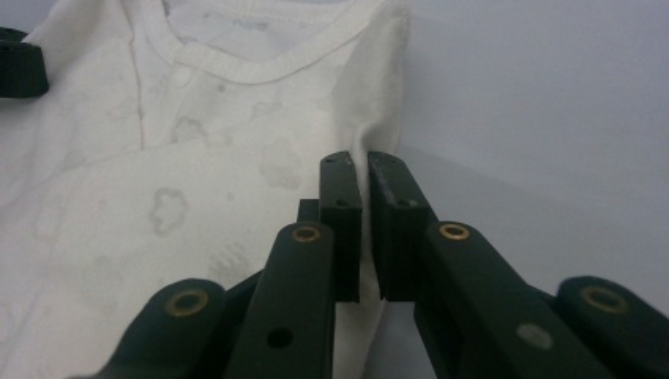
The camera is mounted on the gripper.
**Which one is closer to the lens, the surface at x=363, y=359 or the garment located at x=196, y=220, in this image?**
The surface at x=363, y=359.

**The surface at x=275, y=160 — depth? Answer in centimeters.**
Approx. 10.9cm.

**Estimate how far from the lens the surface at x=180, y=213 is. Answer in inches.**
Approx. 4.3in.

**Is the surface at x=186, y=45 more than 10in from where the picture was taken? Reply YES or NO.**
NO.

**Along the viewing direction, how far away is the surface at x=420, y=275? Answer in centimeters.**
Approx. 7.6cm.

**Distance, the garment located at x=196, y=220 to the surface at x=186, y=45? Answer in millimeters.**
Approx. 91mm.

